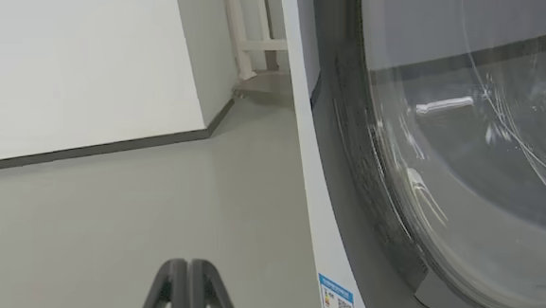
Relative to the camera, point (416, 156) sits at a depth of 41.7cm.
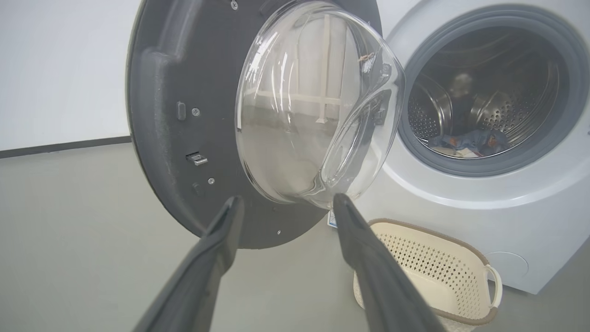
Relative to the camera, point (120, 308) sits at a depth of 52.8cm.
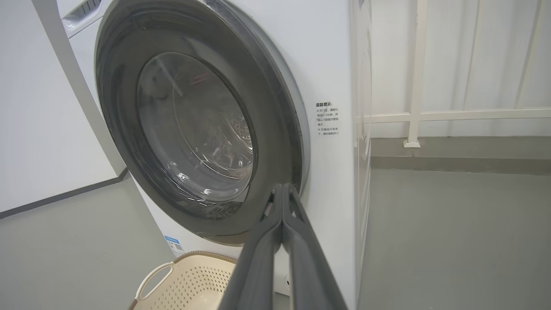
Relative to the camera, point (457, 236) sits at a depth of 57.9cm.
